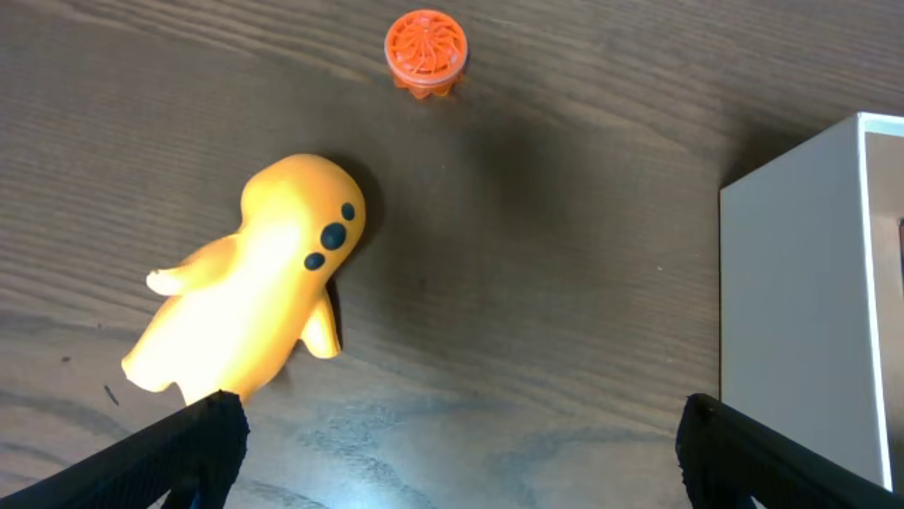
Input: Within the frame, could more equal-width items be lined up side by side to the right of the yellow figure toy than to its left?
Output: yes
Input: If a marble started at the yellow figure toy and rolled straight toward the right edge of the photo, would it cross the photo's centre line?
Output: yes
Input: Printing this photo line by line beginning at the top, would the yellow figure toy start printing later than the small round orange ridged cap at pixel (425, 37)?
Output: yes
